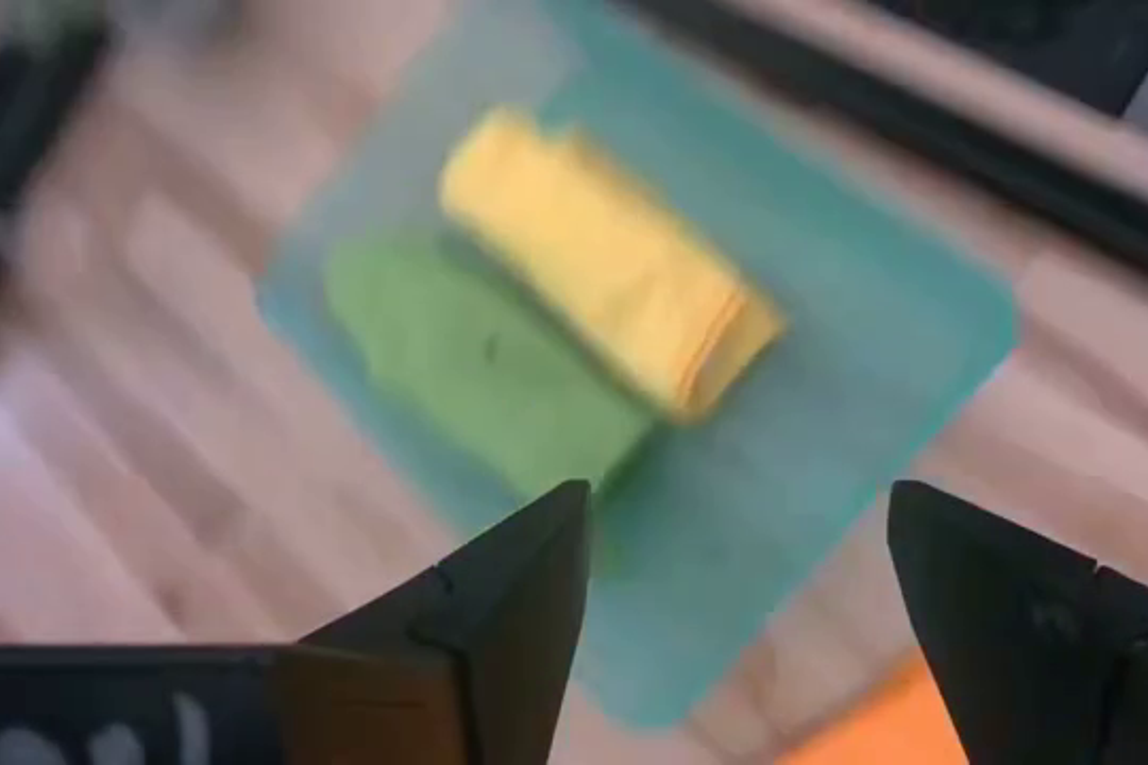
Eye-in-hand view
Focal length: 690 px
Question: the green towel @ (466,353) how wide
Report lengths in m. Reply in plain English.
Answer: My estimate is 0.063 meters.

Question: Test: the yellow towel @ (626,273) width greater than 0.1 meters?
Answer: No.

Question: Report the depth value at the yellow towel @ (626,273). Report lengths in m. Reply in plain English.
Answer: Its depth is about 0.266 meters.

